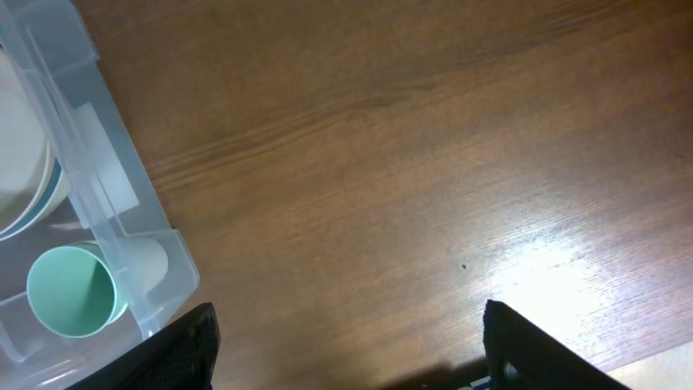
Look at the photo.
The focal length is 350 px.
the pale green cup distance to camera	30 cm
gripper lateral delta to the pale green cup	Left 23 cm
